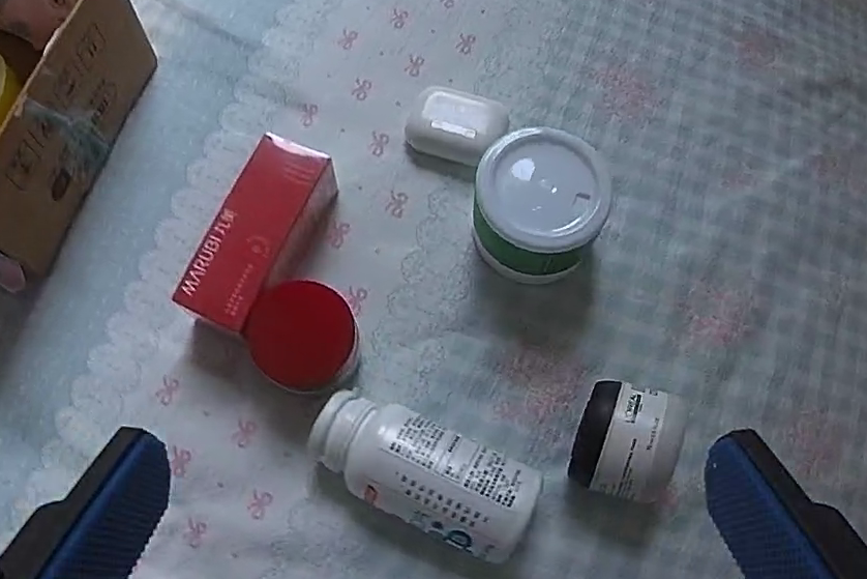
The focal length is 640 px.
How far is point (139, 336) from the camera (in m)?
0.325
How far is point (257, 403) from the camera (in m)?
0.316
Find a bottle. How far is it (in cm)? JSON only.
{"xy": [464, 494], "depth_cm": 26.2}
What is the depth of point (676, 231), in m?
0.355
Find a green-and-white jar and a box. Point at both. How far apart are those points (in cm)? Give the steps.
Green-and-white jar: at (544, 185), depth ~ 31.0 cm
Box: at (268, 218), depth ~ 31.2 cm
Gap in the image plane ~ 13.9 cm
Depth gap = 31.2 - 31.0 = 0.2 cm
Straight-line distance = sqrt(gap in the image plane**2 + depth gap**2) = sqrt(13.9**2 + 0.2**2) = 13.9 cm
